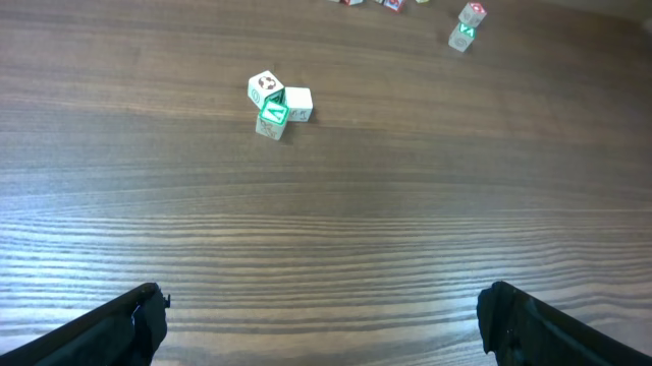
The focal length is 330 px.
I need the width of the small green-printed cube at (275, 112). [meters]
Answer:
0.031
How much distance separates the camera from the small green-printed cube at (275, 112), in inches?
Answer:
14.6
